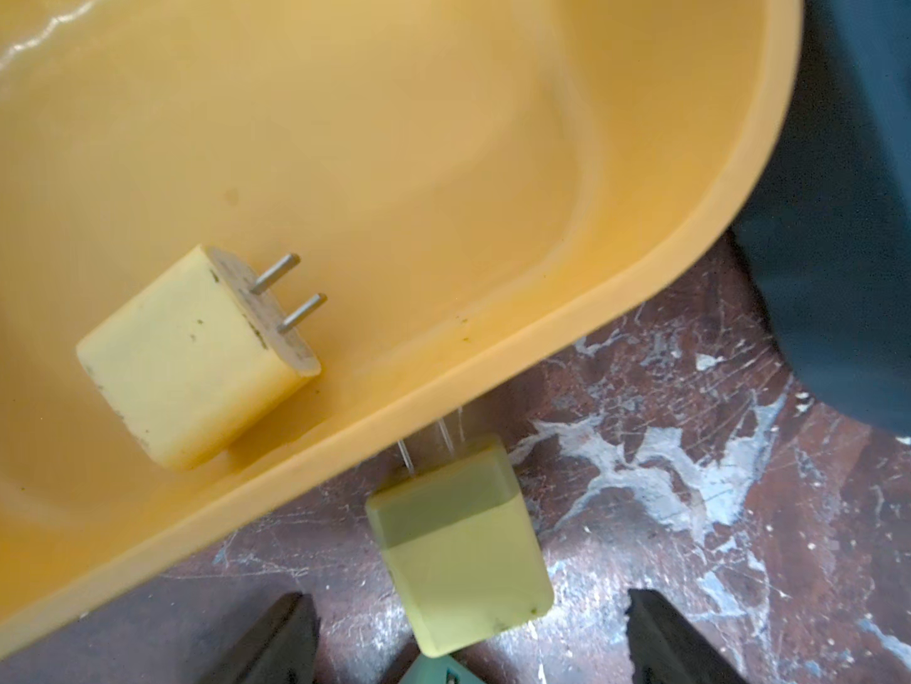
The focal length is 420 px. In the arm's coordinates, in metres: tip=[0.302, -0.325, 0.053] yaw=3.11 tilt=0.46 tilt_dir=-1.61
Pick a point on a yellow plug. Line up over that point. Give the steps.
Yellow plug: pixel (197, 356)
Where the gripper would land: (469, 574)
Gap right in the picture ≈ -0.069 m
Gap up in the picture ≈ 0.055 m
Picture right, in the arm's axes = (cos(yaw), sin(yaw)) = (cos(3.11), sin(3.11)) = (-1.000, 0.032)
Picture up, in the arm's axes = (-sin(yaw), cos(yaw)) = (-0.032, -1.000)
Move = gap right × picture right + gap up × picture up = -0.069 × (-1.000, 0.032) + 0.055 × (-0.032, -1.000) = (0.067, -0.057) m
New position = tip + move = (0.302, -0.325) + (0.067, -0.057) = (0.369, -0.382) m
Length of the move = √(0.067² + (-0.057)²) = 0.088 m
Lined up before moving (within 0.02 m)? 0.088 ≥ 0.02, so no
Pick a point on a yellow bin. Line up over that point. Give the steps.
Yellow bin: pixel (494, 160)
Where the gripper would land: (469, 574)
Gap right in the picture ≈ 0.008 m
Gap up in the picture ≈ 0.111 m
Picture right, in the arm's axes = (cos(yaw), sin(yaw)) = (cos(3.11), sin(3.11)) = (-1.000, 0.032)
Picture up, in the arm's axes = (-sin(yaw), cos(yaw)) = (-0.032, -1.000)
Move = gap right × picture right + gap up × picture up = 0.008 × (-1.000, 0.032) + 0.111 × (-0.032, -1.000) = (-0.012, -0.111) m
New position = tip + move = (0.302, -0.325) + (-0.012, -0.111) = (0.290, -0.436) m
Length of the move = √((-0.012)² + (-0.111)²) = 0.112 m
Lined up before moving (within 0.02 m)? 0.112 ≥ 0.02, so no
